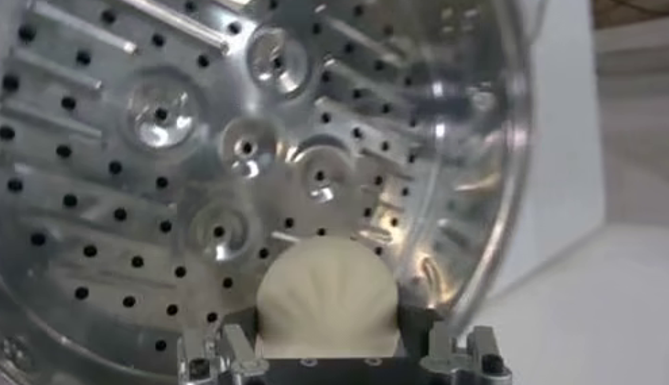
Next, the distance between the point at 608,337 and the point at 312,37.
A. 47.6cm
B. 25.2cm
A
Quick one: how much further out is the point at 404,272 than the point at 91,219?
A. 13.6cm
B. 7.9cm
B
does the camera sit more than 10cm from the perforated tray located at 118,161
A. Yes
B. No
A
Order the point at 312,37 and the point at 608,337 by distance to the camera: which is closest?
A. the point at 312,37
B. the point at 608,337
A
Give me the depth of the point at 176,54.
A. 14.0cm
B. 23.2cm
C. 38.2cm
B
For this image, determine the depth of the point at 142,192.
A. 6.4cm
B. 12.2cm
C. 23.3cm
C
